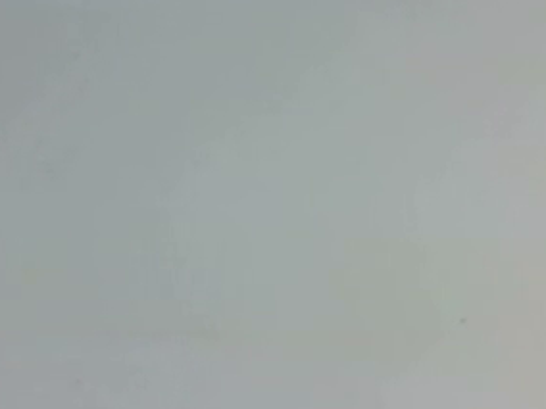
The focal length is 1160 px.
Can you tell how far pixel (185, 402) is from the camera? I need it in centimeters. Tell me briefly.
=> 40.1 cm.
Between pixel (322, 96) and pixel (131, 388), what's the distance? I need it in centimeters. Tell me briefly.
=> Looks like 17.9 cm.
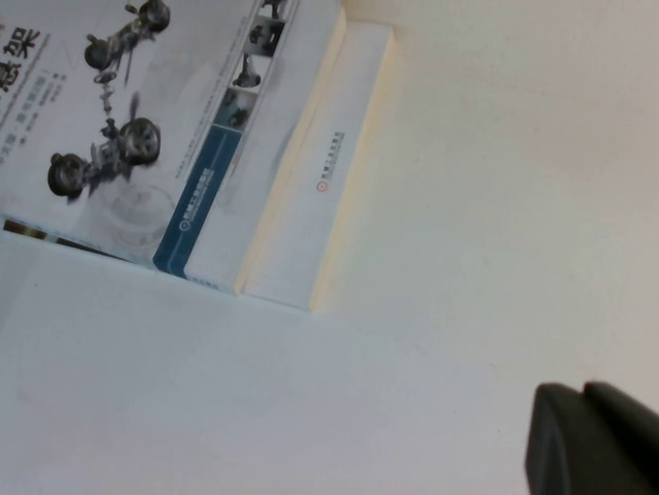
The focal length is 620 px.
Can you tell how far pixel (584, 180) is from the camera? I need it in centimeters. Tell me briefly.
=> 34.8 cm.
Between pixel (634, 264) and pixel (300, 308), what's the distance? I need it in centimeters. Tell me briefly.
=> Looks like 17.9 cm.
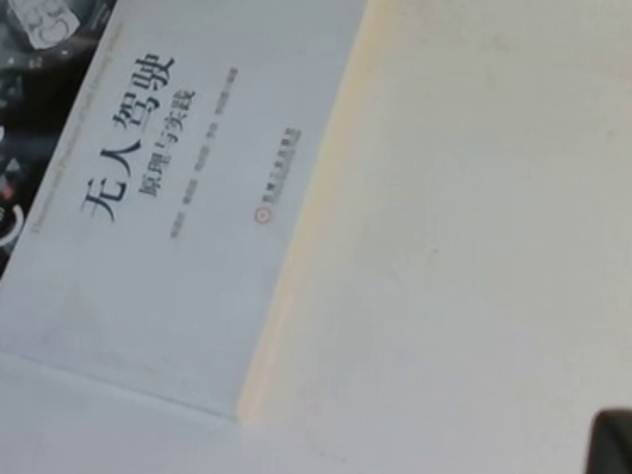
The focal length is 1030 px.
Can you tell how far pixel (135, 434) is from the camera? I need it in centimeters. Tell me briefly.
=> 34.3 cm.
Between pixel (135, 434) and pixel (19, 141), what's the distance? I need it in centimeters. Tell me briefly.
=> Looks like 12.0 cm.
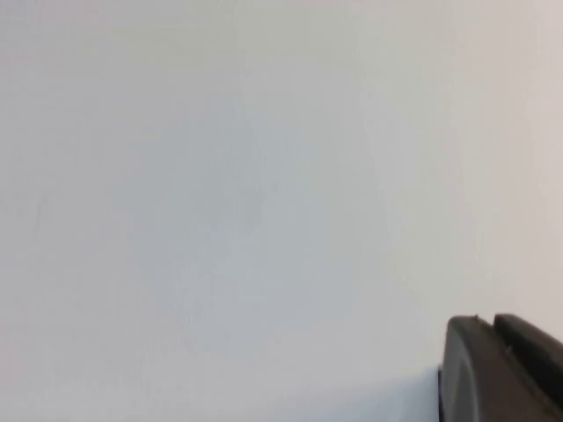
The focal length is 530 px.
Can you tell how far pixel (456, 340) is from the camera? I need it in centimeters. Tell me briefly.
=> 10.4 cm.
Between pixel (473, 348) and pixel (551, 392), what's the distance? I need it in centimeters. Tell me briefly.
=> Looks like 1.4 cm.
